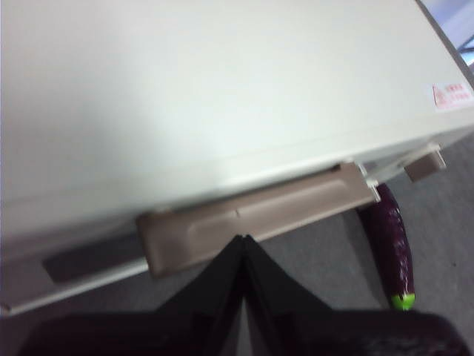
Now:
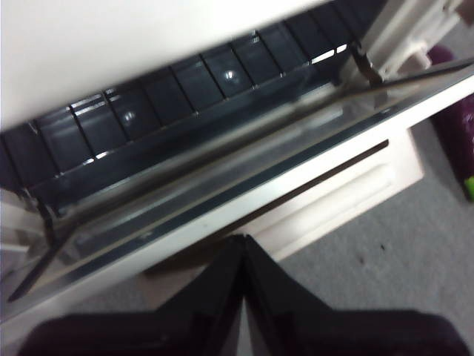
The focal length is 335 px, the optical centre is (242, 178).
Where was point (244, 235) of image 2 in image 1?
on the gripper
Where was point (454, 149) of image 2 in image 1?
[384, 267]
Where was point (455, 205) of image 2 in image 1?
hidden
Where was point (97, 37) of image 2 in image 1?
[186, 156]
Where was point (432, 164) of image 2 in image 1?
[367, 277]
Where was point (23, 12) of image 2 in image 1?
[129, 123]
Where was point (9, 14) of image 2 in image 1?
[117, 121]
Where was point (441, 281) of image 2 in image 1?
out of view
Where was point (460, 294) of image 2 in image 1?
out of view
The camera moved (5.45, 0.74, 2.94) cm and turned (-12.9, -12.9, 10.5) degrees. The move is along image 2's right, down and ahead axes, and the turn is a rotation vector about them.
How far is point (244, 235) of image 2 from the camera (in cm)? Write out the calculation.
Same point in image 1: it moves with the camera, so can't triangulate
Depth ≈ 13.1 cm
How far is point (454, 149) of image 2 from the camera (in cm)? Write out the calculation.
Same point in image 1: (384, 267)
Lens distortion: small
Without the rotation = (384, 267) rotated by (12.9, 12.9, -10.5) degrees = (487, 159)
Disparity in x = 487 - 454 = 33 px
Pixels from centre = 487 - 242 = 245 px
Depth = (focal length · move right - pixels from centre · move ahead) / disparity = (335 · 5.45 - 245 · 2.94) / 33 = (1825.75 - 720.3) / 33 = 1105.45 / 33 = 33.5 cm
